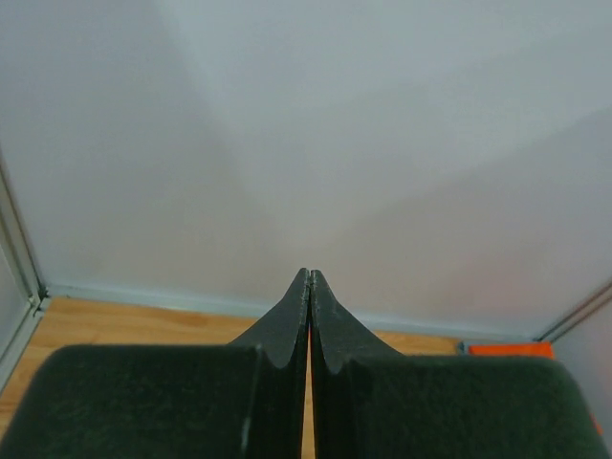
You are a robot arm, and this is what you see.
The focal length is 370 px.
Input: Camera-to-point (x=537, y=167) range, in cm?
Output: Approx. 60.9 centimetres.
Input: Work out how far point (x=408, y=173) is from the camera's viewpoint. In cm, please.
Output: Approx. 59.9 centimetres.
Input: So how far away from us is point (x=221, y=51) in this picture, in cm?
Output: Approx. 45.6 centimetres.
